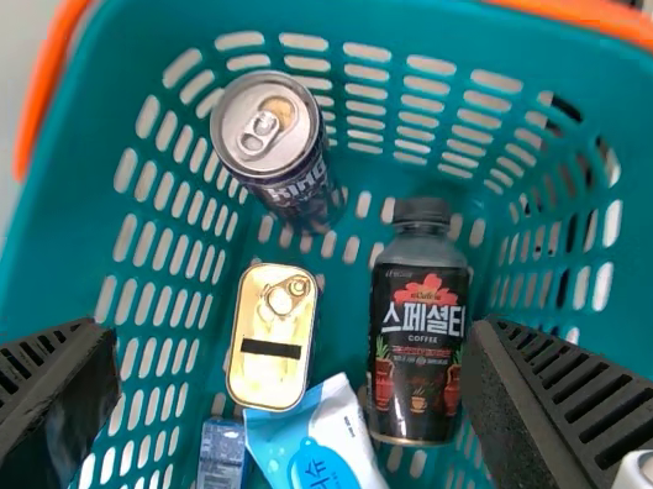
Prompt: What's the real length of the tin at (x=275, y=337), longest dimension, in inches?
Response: 3.9 in

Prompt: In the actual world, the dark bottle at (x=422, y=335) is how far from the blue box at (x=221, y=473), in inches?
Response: 7.2 in

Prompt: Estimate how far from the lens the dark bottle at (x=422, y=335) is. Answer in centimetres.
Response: 30.5 cm

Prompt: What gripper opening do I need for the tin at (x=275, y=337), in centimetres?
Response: 5.5 cm

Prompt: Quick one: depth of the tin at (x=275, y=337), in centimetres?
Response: 33.5 cm

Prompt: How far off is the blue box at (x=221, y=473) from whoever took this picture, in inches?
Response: 14.0 in

